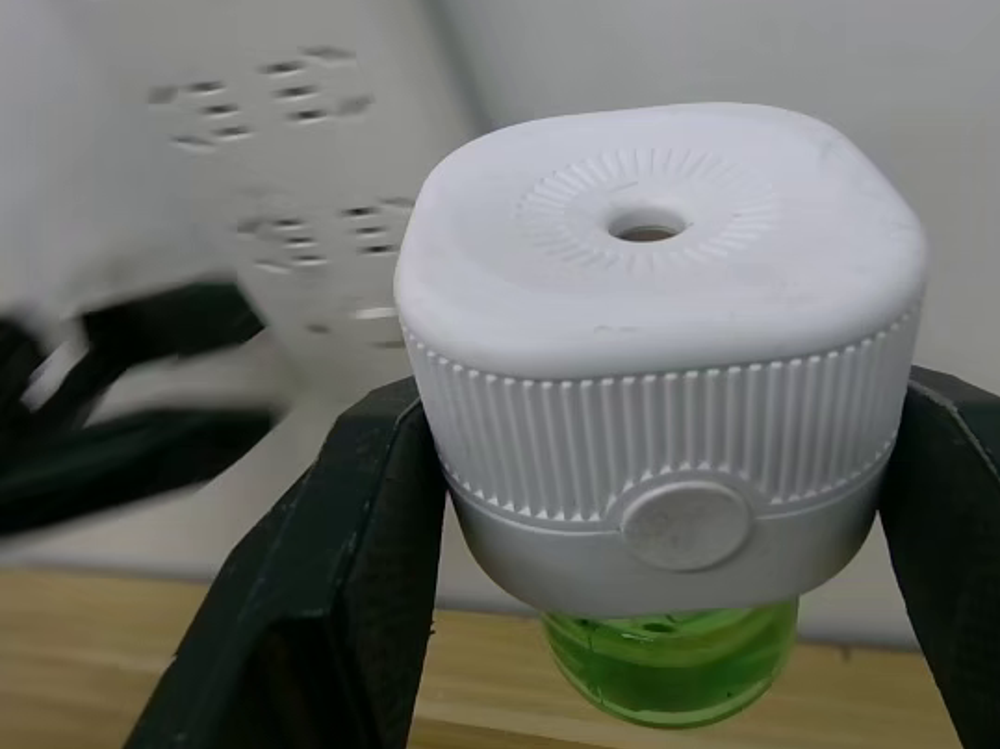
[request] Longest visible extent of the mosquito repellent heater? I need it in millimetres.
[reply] 86 mm
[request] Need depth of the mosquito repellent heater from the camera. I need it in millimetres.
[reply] 65 mm
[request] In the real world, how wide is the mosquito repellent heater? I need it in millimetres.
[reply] 52 mm
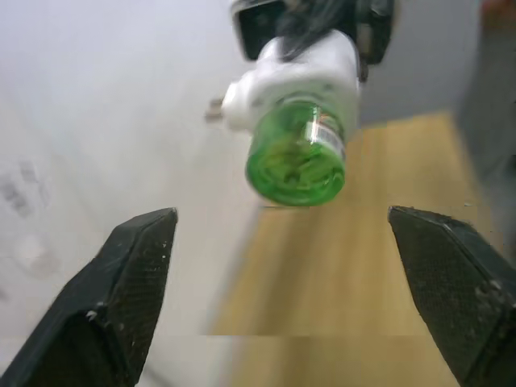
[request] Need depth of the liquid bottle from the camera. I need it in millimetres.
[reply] 132 mm
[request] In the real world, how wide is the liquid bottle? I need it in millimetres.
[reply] 39 mm
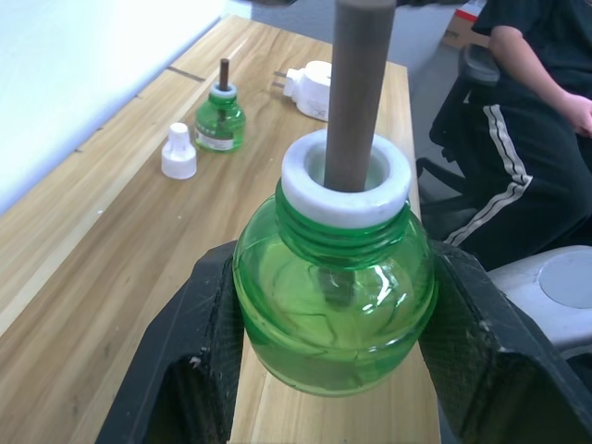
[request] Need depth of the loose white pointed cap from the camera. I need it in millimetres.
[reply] 259 mm
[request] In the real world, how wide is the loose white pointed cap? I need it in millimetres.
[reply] 23 mm
